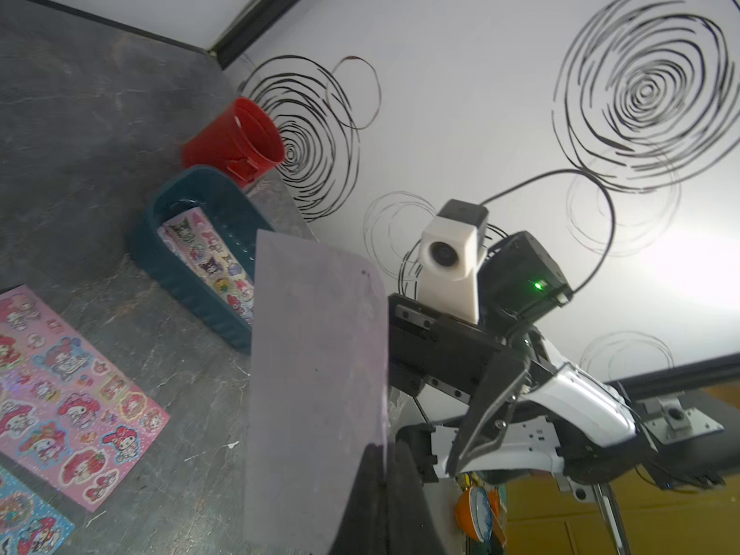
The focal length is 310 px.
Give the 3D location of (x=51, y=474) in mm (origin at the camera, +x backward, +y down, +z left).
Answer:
(-254, 146, 251)

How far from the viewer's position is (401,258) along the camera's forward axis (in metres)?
0.745

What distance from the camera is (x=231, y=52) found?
0.646 metres

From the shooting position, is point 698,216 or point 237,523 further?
point 698,216

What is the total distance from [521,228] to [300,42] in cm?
57.8

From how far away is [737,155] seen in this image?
50.8 centimetres

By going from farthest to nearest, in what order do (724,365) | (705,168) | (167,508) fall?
(724,365), (705,168), (167,508)

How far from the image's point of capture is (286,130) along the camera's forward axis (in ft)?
2.321

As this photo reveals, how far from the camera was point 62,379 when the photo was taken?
0.905ft

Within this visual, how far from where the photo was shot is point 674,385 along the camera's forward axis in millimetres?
656

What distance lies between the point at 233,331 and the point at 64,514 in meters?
0.198

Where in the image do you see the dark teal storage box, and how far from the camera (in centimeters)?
[193,293], 36.9 centimeters

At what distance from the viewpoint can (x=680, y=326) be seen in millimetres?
631

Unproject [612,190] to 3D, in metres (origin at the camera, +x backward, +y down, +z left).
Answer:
(-0.579, -0.157, -0.470)

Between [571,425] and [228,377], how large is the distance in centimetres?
49.4

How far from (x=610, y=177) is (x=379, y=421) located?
69.3cm

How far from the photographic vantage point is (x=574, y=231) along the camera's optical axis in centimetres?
62.2

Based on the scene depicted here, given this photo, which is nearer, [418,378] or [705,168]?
[418,378]
